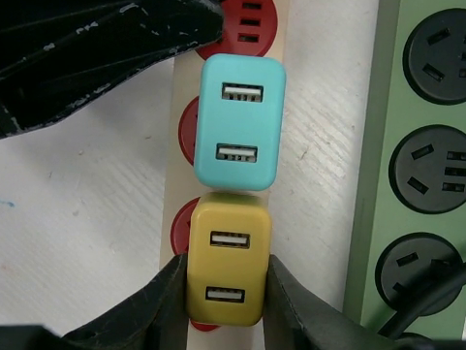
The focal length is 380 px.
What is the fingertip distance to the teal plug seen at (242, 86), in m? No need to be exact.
0.07 meters
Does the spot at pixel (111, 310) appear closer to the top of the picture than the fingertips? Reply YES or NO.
NO
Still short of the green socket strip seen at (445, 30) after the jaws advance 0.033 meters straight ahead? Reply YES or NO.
YES
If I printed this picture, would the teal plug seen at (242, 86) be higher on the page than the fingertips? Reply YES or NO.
YES
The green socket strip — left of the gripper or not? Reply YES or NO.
NO
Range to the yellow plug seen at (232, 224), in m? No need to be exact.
0.12 meters
